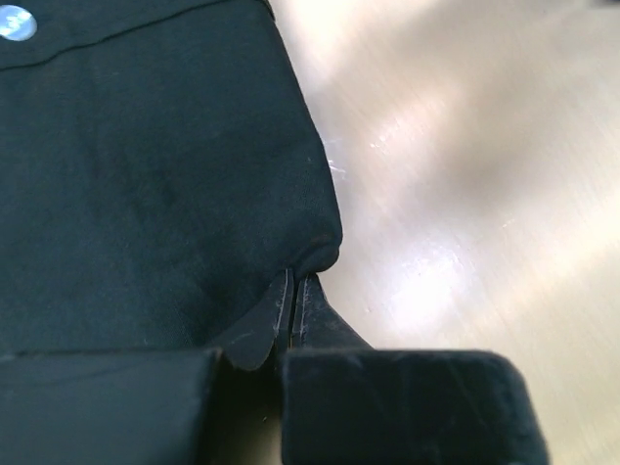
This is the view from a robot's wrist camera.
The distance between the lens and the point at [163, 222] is 15.1cm.
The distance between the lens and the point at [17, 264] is 15.1cm.
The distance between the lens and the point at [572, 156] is 16.8cm.
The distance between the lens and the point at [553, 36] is 16.6cm.
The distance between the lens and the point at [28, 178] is 15.3cm.
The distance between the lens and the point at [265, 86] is 15.6cm.
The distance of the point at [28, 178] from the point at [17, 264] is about 3.5cm.
